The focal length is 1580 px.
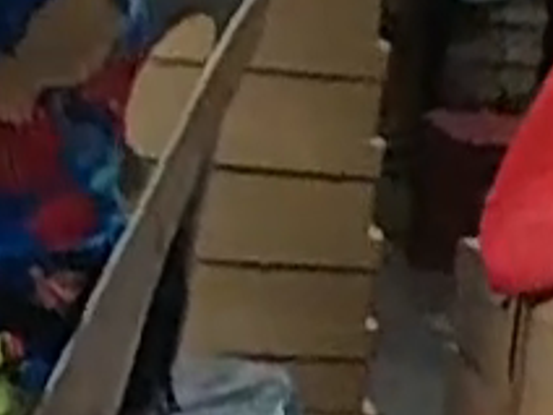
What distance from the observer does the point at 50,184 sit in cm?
100.7

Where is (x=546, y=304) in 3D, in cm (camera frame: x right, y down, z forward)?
(19.8, 7.1, 115.0)

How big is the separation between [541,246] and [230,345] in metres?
0.912

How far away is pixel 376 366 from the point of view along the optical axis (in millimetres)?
2081

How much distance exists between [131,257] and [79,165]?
0.107 m

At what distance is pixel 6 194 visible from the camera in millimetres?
1033

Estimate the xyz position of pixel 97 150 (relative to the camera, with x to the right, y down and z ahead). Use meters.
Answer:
(-0.113, -0.036, 1.002)

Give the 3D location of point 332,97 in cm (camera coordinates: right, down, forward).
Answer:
(7.0, -13.7, 198.5)

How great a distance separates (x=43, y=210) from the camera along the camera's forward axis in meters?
1.008

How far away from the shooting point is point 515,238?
3.649ft

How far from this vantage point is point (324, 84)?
1.956 meters

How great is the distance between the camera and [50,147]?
99.3cm

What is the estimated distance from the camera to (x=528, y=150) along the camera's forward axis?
1.138 metres

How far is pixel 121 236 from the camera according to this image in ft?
3.453
